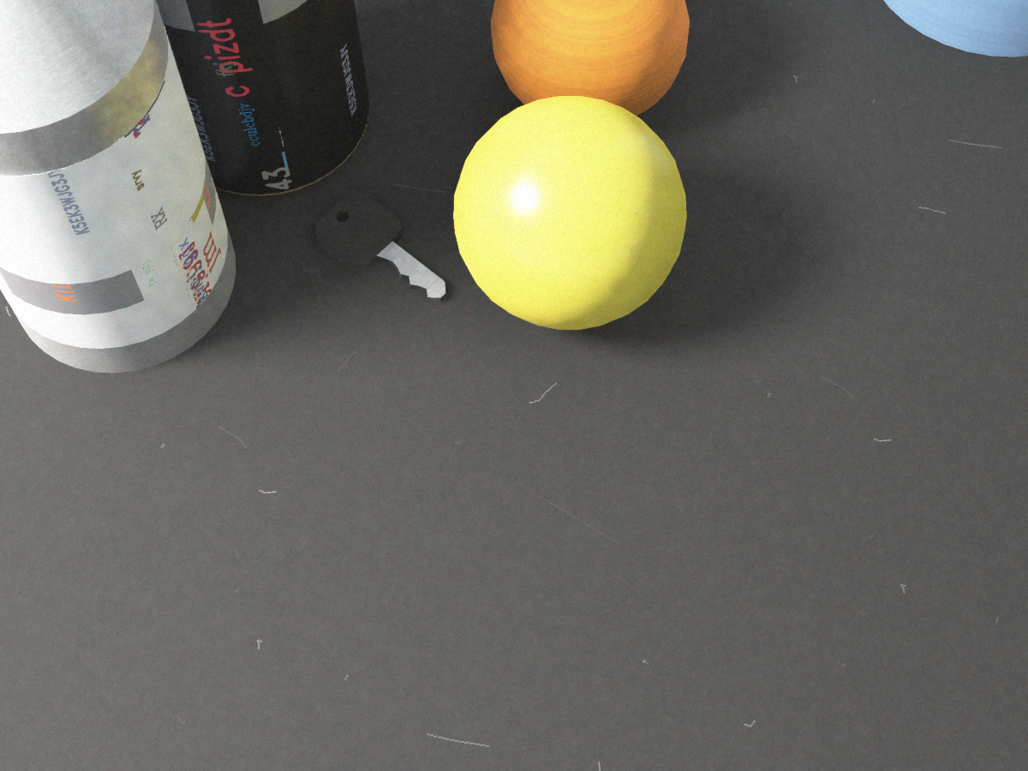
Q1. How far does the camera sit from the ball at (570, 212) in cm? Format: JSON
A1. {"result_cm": 42.7}

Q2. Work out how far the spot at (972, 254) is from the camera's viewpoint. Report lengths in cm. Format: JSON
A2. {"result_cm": 49.1}

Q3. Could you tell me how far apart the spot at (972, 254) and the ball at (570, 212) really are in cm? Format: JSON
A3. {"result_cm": 14.1}

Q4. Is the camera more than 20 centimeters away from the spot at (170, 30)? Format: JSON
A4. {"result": true}

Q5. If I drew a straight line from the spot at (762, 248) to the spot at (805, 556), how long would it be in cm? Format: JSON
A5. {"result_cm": 10.2}

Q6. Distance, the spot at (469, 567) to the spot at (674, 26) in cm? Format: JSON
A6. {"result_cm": 17.3}

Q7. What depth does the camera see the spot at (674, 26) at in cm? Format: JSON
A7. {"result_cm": 48.1}

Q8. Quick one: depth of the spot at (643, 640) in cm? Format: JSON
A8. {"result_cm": 43.5}

